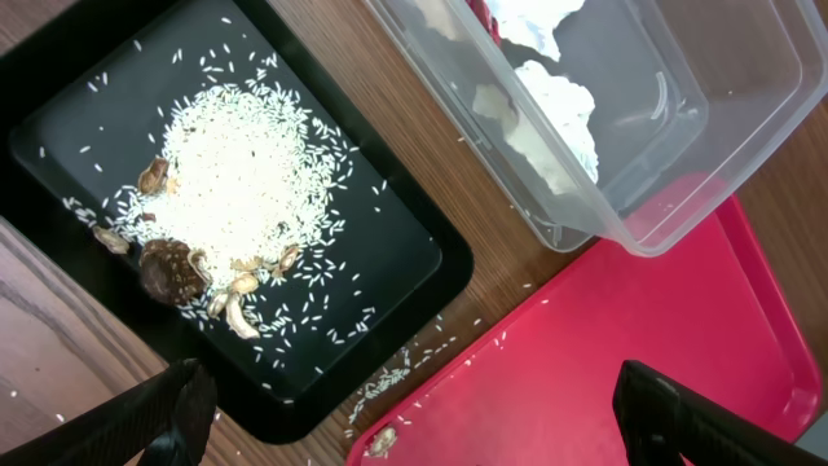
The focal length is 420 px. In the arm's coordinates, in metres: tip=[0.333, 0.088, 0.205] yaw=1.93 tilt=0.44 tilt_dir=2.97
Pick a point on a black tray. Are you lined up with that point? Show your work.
Black tray: at (401, 245)
Where the gripper would land: (344, 256)
Error right in the picture ≈ 0.042 m
Error up in the picture ≈ 0.008 m
Picture right, in the arm's axes = (cos(yaw), sin(yaw)) = (cos(1.93), sin(1.93)) = (-0.352, 0.936)
Picture up, in the arm's axes = (-sin(yaw), cos(yaw)) = (-0.936, -0.352)
Move = error right · picture right + error up · picture up = 0.042 · (-0.352, 0.936) + 0.008 · (-0.936, -0.352) = (-0.022, 0.036) m
Goal = tip + move = (0.333, 0.088) + (-0.022, 0.036) = (0.311, 0.124) m
Length of the move = √((-0.022)² + 0.036²) = 0.042 m
Lined up (within 0.02 m)? 0.042 ≥ 0.02, so no
